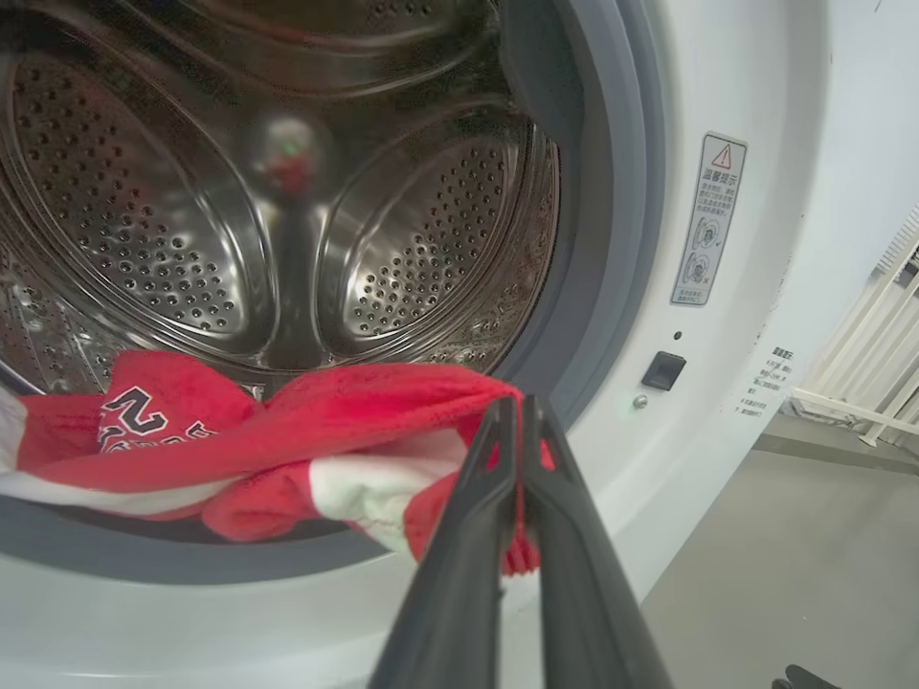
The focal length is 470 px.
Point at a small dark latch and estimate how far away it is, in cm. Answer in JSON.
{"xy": [661, 369], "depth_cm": 25.1}
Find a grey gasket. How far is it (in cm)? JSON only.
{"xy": [614, 240], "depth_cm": 20.2}
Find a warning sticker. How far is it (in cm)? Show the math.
Pixel: (707, 221)
Opposite edges: (692, 305), (727, 137)
Span in the image = √((727 - 692)² + (305 - 137)²) = 172 px
Actual span ≈ 8.0 cm
Distance = focal length · actual span / span in the image = 470 · 8.0 / 172 = 21.9 cm
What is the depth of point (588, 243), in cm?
21.1
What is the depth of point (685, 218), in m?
0.21
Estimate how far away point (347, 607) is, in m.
0.25
